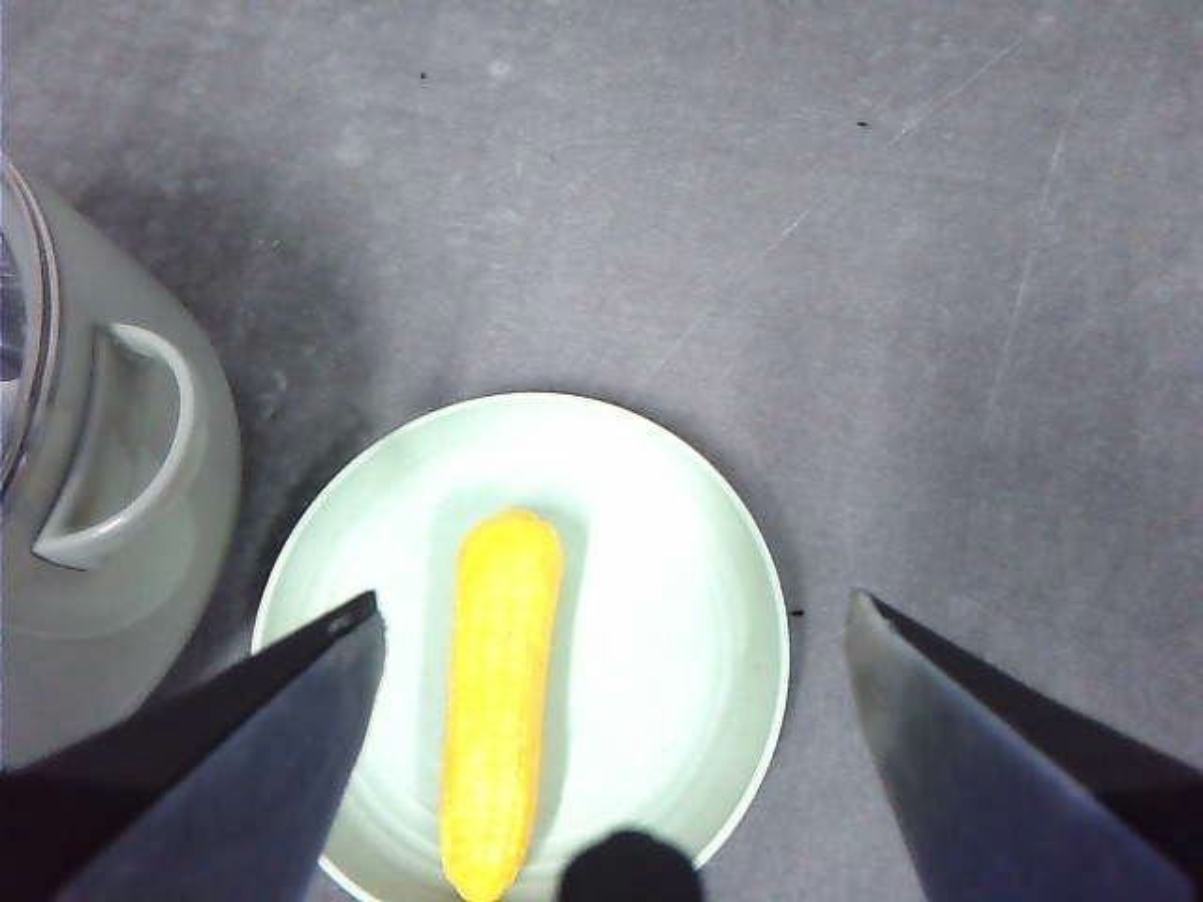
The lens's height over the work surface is 34.6 cm.
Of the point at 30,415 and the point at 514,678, the point at 30,415 is higher.
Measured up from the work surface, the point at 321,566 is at 1.6 cm.
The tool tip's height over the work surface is 21.2 cm.
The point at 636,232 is 0.0 cm above the work surface.
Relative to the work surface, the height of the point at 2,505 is 13.8 cm.
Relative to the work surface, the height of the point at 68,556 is 11.6 cm.
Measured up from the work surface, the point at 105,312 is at 12.2 cm.
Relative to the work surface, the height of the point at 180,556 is 6.0 cm.
